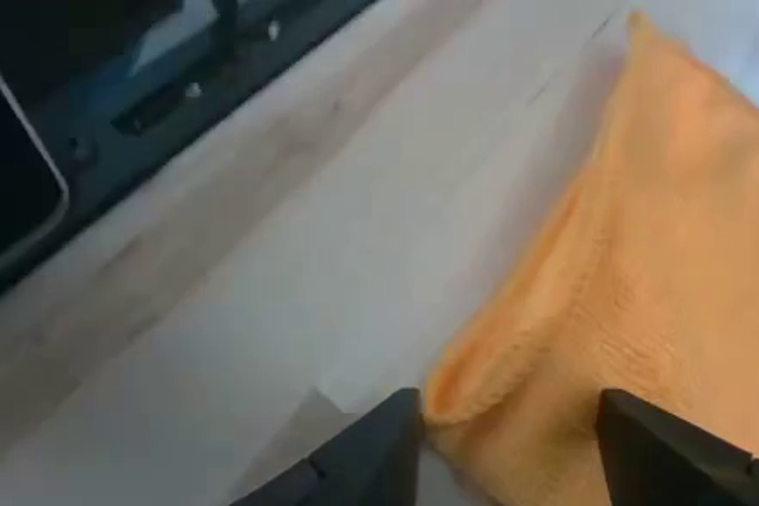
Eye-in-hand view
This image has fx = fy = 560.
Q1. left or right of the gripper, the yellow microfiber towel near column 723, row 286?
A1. right

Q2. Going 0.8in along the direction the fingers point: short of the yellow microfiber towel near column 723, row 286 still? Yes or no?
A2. Yes.

